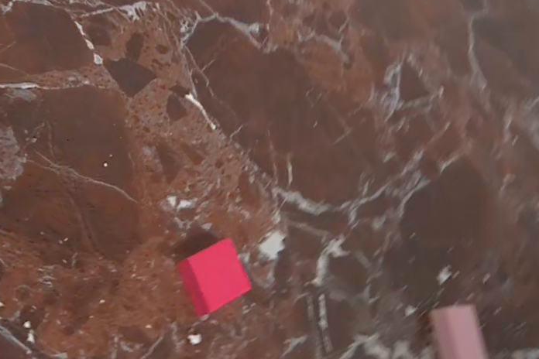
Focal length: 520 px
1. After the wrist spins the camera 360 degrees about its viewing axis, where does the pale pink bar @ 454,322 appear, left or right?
right
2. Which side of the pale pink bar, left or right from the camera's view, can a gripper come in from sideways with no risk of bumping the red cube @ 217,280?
right
